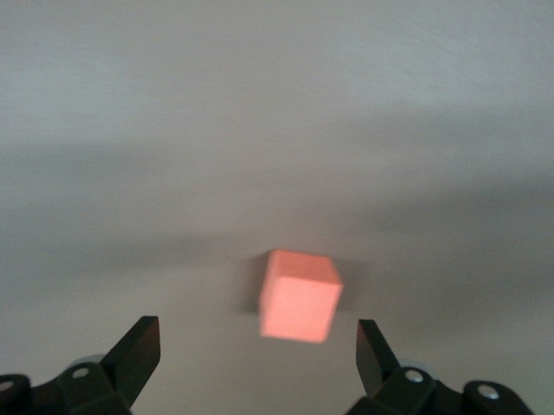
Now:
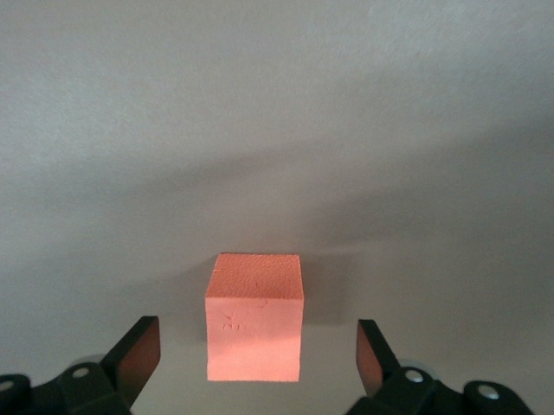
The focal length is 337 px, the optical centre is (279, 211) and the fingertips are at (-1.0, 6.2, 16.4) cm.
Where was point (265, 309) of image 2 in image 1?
[312, 289]
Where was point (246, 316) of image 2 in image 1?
[299, 292]
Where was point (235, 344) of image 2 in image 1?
[289, 311]
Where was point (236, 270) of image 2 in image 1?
[289, 262]
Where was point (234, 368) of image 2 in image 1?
[284, 327]
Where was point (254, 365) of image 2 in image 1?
[297, 326]
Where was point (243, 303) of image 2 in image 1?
[301, 283]
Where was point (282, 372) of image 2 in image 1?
[313, 333]
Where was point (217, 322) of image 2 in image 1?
[281, 294]
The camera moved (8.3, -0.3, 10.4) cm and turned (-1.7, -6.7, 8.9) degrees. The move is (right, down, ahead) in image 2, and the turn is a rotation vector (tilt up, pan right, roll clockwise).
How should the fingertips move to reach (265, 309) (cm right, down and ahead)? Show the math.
In image 1: (312, 289)
Lens distortion: small
With the camera's turn undone = (312, 289) rotated by (1.7, 6.7, -8.9) degrees = (363, 271)
Shift in x = 363 - 265 = 98 px
Pixels from centre = 363 - 279 = 84 px
Depth = (focal length * move right - pixels from centre * move ahead) / shift = (337 * 8.3 - 84 * 10.4) / 98 = (2797.1 - 873.6) / 98 = 1923.5 / 98 = 19.6 cm
Right of the camera = (x - centre x) * depth / focal length = (265 - 279) * 19.6 / 337 = -0.8 cm
Down from the camera = (y - centre y) * depth / focal length = (309 - 211) * 19.6 / 337 = 5.7 cm
From the fingertips = (right, down, depth) - fingertips = (-0.8, 5.7, 19.6) - (-1.0, 6.2, 16.4) = (0.2, -0.5, 3.2) cm
Between the fingers? no
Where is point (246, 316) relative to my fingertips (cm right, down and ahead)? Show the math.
In image 1: (299, 292)
Lens distortion: small
With the camera's turn undone = (299, 292) rotated by (1.7, 6.7, -8.9) degrees = (350, 276)
Shift in x = 350 - 246 = 104 px
Pixels from centre = 350 - 279 = 71 px
Depth = (focal length * move right - pixels from centre * move ahead) / shift = (337 * 8.3 - 71 * 10.4) / 104 = (2797.1 - 738.4) / 104 = 2058.7 / 104 = 19.8 cm
Right of the camera = (x - centre x) * depth / focal length = (246 - 279) * 19.8 / 337 = -1.9 cm
Down from the camera = (y - centre y) * depth / focal length = (316 - 211) * 19.8 / 337 = 6.2 cm
From the fingertips = (right, down, depth) - fingertips = (-1.9, 6.2, 19.8) - (-1.0, 6.2, 16.4) = (-0.9, 0.0, 3.4) cm
Between the fingers? no
